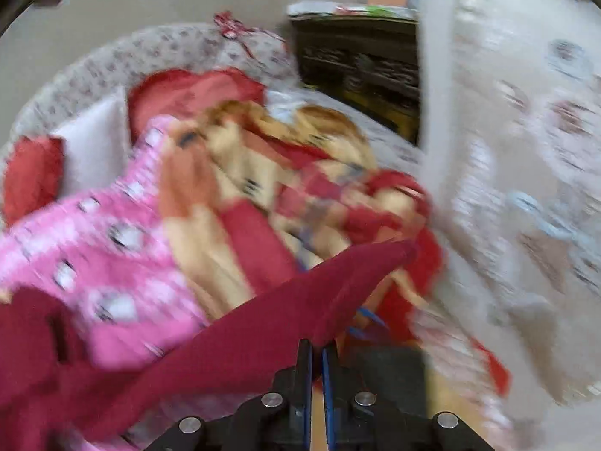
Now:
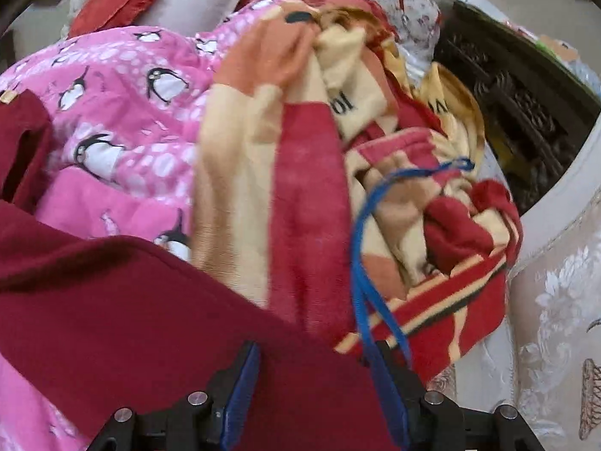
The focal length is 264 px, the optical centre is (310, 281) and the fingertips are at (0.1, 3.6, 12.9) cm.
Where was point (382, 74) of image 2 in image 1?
[266, 146]
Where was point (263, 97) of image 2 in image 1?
[199, 215]
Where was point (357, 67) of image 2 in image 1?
[246, 154]
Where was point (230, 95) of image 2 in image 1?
[178, 224]
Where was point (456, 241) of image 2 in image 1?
[373, 232]
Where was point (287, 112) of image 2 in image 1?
[221, 217]
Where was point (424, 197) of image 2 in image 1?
[336, 218]
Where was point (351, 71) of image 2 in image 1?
[243, 159]
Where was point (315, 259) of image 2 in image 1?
[289, 298]
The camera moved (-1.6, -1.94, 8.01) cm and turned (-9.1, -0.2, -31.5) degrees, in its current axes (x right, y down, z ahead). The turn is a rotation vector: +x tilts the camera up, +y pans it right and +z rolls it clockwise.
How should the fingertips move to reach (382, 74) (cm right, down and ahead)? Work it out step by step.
In image 1: (266, 146)
Lens distortion: too large to triangulate
Estimated depth ≈ 20.2 cm
Right of the camera ≈ 7.4 cm
Down from the camera ≈ -21.2 cm
Offset = (right, down, depth) − fingertips = (7.4, -21.2, 20.2) − (0.1, 3.6, 12.9) = (7.3, -24.8, 7.3) cm
Between the fingers? no
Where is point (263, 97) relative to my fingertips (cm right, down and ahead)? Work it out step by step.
In image 1: (199, 215)
Lens distortion: too large to triangulate
Estimated depth ≈ 16.2 cm
Right of the camera ≈ -3.6 cm
Down from the camera ≈ -13.9 cm
Offset = (right, down, depth) − fingertips = (-3.6, -13.9, 16.2) − (0.1, 3.6, 12.9) = (-3.7, -17.5, 3.3) cm
Between the fingers? no
